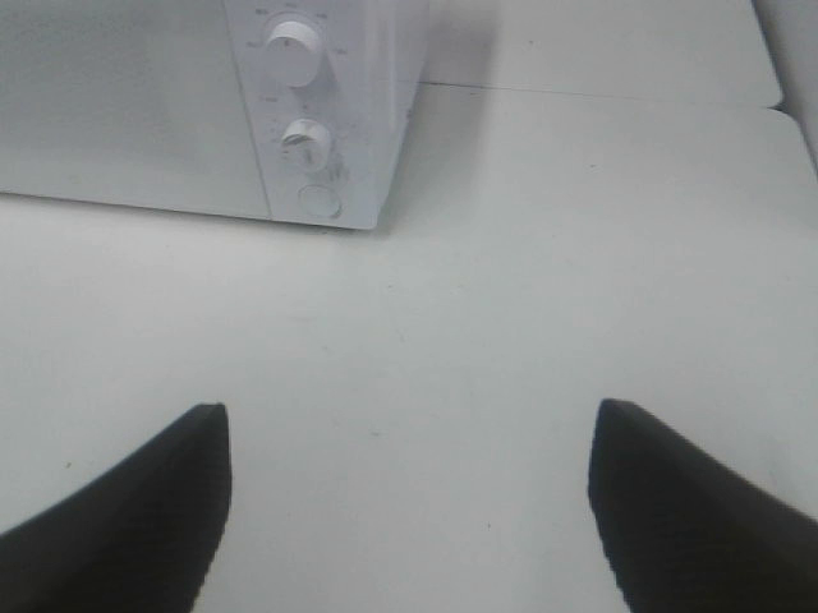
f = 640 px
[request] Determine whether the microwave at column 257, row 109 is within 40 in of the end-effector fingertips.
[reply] yes
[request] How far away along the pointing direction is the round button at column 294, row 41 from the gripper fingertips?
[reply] Something like 32.7 cm.
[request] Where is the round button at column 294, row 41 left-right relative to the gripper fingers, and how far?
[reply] For the round button at column 294, row 41: 6.4 cm to the left.
